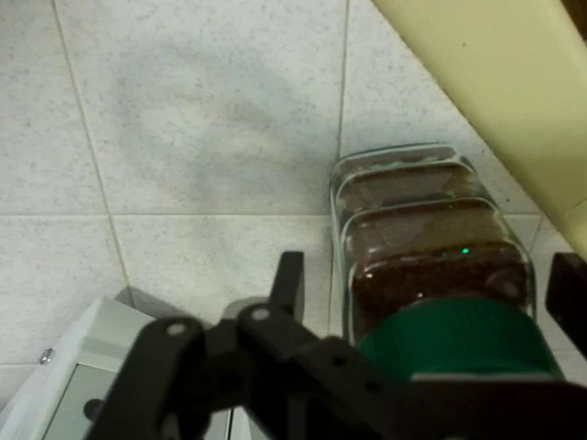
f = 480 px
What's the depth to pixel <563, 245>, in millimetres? Roughly 243 millimetres.
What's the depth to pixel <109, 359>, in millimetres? Roughly 211 millimetres.
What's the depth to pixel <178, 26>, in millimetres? Roughly 184 millimetres.
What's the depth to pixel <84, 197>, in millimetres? Roughly 227 millimetres.
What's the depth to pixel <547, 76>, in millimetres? Roughly 187 millimetres.
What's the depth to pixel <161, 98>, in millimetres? Roughly 200 millimetres.
